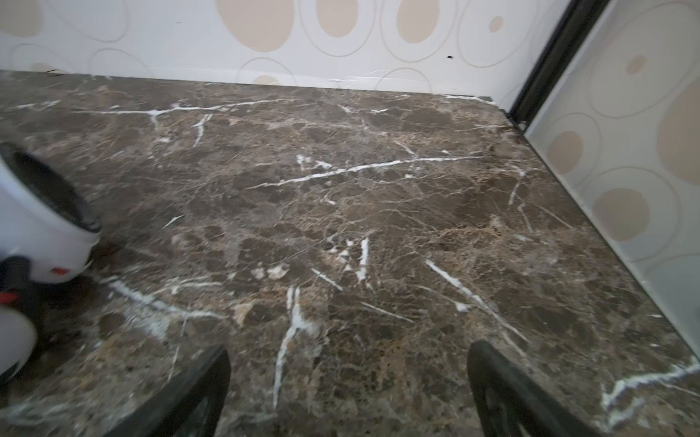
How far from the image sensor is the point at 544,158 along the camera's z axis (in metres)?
0.392

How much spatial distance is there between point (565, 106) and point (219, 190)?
479mm

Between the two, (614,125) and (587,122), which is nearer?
(614,125)

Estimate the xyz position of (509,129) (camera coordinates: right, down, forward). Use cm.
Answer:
(22.8, -11.5, 35.0)

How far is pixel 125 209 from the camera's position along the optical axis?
22.4cm

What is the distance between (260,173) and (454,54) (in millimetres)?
333

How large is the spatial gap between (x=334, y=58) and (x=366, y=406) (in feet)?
1.327

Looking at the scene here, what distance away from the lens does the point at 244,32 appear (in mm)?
351

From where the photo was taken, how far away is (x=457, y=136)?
1.094ft

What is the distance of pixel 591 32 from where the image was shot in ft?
1.056

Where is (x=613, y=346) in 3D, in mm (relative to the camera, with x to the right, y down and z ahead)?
(188, 88, 175)

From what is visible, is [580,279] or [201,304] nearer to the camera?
[201,304]

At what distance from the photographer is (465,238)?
0.745 feet

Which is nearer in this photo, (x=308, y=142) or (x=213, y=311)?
(x=213, y=311)

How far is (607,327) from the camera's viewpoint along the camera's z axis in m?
0.183

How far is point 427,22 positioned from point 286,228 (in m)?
0.336

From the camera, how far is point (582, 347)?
173 millimetres
